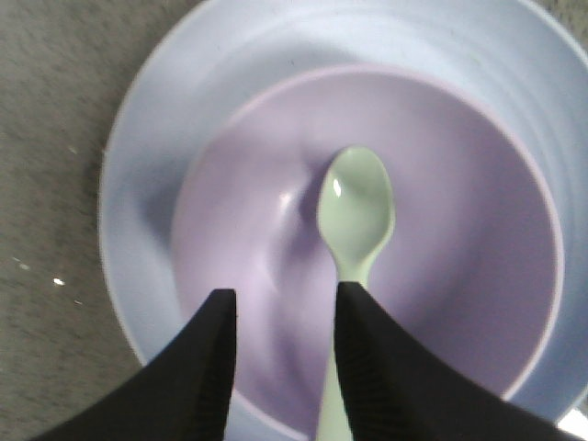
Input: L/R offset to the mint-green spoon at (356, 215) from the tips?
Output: Right: 3.2 cm
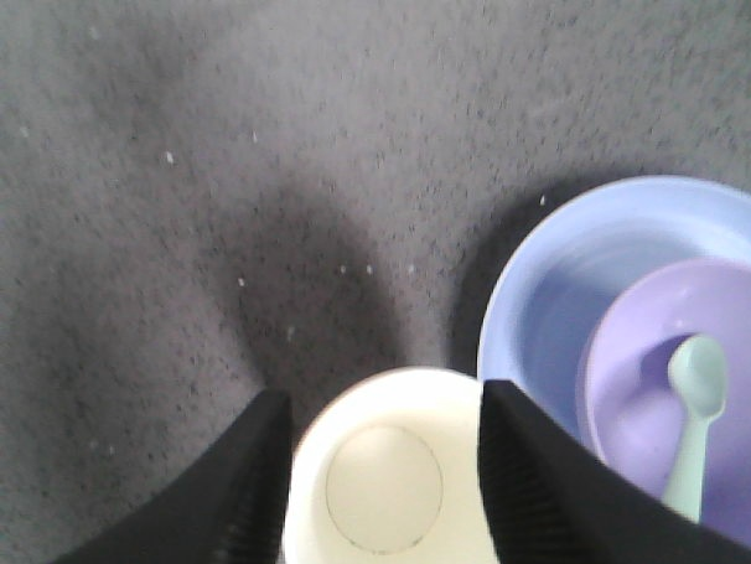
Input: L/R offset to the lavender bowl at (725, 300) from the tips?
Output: Right: 17.1 cm
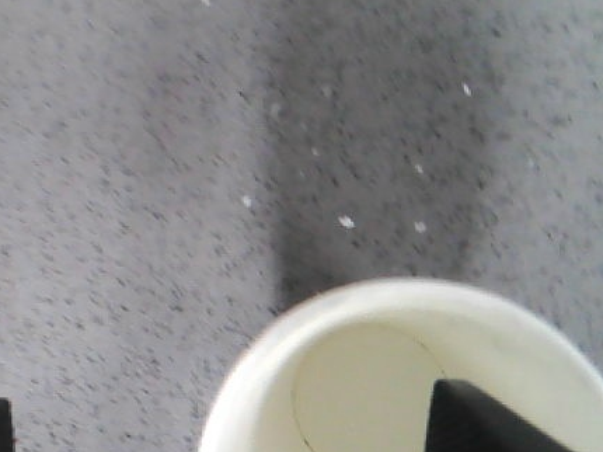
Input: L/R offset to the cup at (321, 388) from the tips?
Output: Right: 4.0 cm
